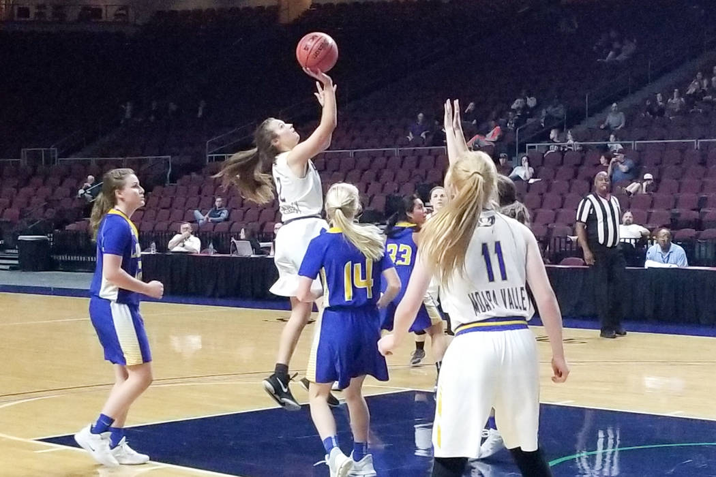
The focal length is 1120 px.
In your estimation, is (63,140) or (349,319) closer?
(349,319)

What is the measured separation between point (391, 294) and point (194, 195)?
1558cm

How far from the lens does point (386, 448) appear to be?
594cm

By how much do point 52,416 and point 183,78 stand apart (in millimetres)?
21342

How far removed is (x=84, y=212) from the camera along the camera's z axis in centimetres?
2172

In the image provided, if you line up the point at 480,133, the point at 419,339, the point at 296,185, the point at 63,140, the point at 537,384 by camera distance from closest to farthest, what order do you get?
the point at 537,384 → the point at 296,185 → the point at 419,339 → the point at 480,133 → the point at 63,140

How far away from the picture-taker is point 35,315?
13695 mm

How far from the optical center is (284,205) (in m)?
6.64

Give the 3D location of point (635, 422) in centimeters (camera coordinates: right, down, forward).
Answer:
(165, 110, 664)

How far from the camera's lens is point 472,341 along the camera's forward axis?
3676 mm

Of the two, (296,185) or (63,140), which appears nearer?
(296,185)

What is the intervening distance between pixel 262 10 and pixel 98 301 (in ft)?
77.9

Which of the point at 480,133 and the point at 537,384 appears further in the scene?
the point at 480,133

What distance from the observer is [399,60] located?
84.1ft

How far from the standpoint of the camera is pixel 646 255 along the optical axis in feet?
42.5

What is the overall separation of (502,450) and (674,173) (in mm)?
10660

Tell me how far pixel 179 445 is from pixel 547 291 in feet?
9.68

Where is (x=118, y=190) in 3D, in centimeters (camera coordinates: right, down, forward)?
(-119, -24, 558)

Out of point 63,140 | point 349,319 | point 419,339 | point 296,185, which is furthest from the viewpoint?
point 63,140

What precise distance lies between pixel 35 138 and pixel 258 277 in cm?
1370

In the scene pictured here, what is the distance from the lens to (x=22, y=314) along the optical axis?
13859 millimetres

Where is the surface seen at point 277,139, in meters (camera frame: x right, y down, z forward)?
(-0.47, -0.59, 6.61)

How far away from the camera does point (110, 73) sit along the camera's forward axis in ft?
91.6
